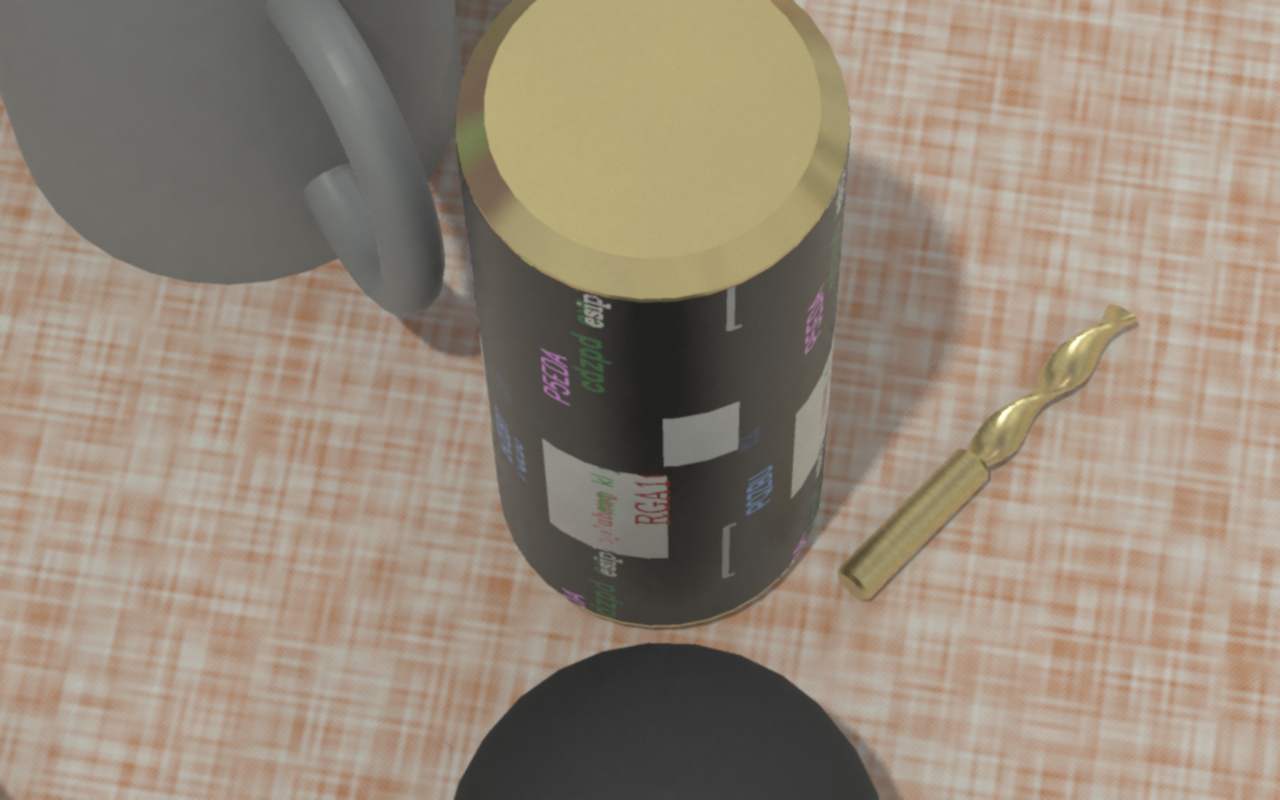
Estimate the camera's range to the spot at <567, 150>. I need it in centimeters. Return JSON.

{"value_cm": 51.2}

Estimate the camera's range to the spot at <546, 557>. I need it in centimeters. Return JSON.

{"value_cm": 61.4}

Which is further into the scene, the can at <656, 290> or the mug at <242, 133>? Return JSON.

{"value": "mug"}

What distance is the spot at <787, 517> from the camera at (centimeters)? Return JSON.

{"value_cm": 60.4}

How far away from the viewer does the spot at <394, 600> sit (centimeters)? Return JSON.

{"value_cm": 63.0}

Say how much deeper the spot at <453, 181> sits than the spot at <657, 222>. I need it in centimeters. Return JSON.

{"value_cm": 15.3}

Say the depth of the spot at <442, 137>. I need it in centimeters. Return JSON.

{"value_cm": 65.7}

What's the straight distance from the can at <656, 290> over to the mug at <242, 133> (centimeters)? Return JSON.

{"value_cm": 11.9}

